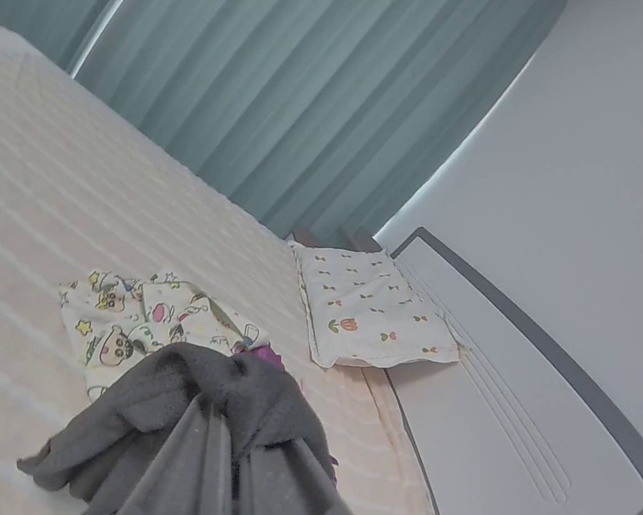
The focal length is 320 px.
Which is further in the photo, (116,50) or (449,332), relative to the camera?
(116,50)

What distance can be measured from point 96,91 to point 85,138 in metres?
0.875

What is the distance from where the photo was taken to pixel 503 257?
1.041 metres

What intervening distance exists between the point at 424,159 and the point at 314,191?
0.610m

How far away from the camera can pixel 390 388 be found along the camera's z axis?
995 mm

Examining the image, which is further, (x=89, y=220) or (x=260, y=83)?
(x=260, y=83)

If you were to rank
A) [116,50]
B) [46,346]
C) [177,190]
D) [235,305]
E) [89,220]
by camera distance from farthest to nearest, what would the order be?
1. [116,50]
2. [177,190]
3. [235,305]
4. [89,220]
5. [46,346]

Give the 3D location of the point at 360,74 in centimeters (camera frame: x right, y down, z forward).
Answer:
(22.5, -86.5, 145.7)

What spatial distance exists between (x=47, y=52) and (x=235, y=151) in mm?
1176

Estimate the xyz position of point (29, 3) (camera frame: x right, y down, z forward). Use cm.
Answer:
(-145.3, -136.0, 93.7)

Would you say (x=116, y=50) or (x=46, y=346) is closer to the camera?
(x=46, y=346)

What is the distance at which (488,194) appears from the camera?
1.281 m

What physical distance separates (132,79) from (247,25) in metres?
0.628

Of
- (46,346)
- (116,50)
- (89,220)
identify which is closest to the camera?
(46,346)

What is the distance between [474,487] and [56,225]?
0.993 metres

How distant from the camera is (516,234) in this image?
1055 millimetres

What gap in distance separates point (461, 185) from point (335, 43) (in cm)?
87.0

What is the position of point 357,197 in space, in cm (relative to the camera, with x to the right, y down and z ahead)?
(19.7, -31.1, 173.3)

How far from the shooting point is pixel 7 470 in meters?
0.172

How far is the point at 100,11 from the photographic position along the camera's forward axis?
1.069 metres

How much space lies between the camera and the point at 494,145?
142.6cm

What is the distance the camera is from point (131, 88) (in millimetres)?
1276

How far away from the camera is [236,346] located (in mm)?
459
